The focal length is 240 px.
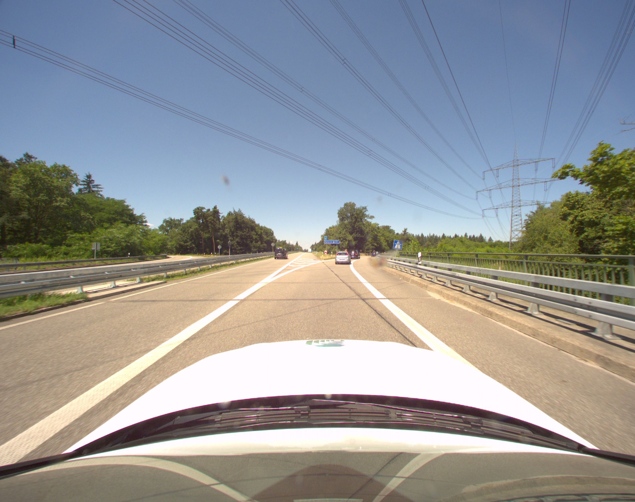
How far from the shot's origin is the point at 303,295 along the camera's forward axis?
8.04 meters

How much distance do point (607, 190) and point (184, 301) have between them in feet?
44.2

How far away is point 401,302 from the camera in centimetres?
698

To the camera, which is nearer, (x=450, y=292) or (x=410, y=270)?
(x=450, y=292)

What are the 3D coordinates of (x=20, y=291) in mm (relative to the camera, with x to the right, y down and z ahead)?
(-7784, 1055, 6132)

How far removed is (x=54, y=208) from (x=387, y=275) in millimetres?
48352

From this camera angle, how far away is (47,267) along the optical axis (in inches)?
904

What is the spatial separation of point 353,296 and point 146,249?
54290 mm

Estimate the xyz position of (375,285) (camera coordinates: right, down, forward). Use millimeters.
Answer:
(2344, 1543, 10335)

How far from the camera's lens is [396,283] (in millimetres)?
10997

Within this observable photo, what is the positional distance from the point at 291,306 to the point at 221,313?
177 centimetres

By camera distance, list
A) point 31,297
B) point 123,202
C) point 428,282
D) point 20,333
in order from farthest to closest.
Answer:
1. point 123,202
2. point 428,282
3. point 31,297
4. point 20,333

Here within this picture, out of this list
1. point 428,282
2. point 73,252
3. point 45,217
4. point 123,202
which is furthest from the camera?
point 123,202

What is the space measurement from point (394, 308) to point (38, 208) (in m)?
54.9

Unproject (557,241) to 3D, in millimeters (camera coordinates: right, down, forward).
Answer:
(23837, -772, 23991)

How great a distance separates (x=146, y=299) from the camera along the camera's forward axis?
7487 mm

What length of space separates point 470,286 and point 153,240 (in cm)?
6331

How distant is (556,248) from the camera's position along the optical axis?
879 inches

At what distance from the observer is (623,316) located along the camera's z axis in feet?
10.6

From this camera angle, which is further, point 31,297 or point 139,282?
point 139,282

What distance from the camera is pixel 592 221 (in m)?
22.5

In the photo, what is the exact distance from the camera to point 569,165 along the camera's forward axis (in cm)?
727

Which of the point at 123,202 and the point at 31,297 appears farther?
the point at 123,202
